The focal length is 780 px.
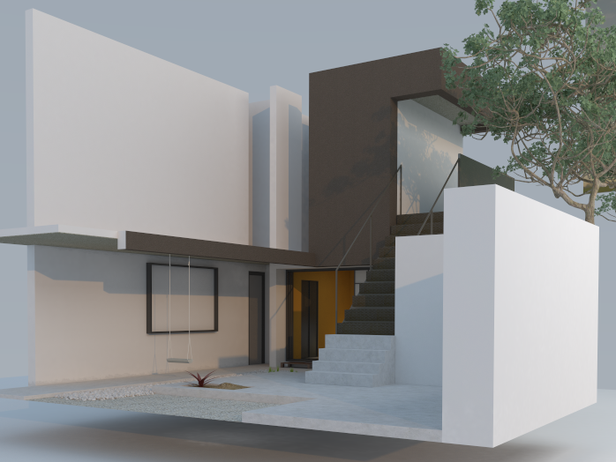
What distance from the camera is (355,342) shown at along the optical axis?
12.0m

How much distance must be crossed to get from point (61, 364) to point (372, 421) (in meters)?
6.45

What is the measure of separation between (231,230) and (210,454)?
7092 millimetres

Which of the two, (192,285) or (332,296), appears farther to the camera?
(332,296)

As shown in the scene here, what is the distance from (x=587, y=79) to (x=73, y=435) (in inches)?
402

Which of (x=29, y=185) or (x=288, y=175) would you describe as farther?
(x=288, y=175)

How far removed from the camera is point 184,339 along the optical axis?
48.5ft

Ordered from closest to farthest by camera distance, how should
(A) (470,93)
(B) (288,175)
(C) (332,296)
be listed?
(A) (470,93) → (B) (288,175) → (C) (332,296)

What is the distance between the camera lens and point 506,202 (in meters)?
7.34

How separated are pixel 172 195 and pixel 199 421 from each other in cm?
442

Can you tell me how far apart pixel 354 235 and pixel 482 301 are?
785 cm

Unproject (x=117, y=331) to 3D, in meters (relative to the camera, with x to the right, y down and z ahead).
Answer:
(-3.30, 1.72, 13.32)

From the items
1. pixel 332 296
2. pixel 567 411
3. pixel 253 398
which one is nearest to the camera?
pixel 567 411

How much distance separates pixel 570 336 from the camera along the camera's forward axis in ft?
30.4

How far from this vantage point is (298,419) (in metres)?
7.97

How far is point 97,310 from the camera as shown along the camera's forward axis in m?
13.0

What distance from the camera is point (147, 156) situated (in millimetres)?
14282

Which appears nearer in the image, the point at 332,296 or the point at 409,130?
the point at 409,130

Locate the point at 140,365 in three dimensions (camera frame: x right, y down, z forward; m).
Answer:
(-3.00, 2.40, 13.73)

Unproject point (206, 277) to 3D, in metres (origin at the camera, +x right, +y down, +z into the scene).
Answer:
(-2.02, 0.91, 15.42)

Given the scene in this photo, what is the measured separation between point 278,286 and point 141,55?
518 cm

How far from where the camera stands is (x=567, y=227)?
924 cm

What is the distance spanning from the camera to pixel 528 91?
1281 centimetres
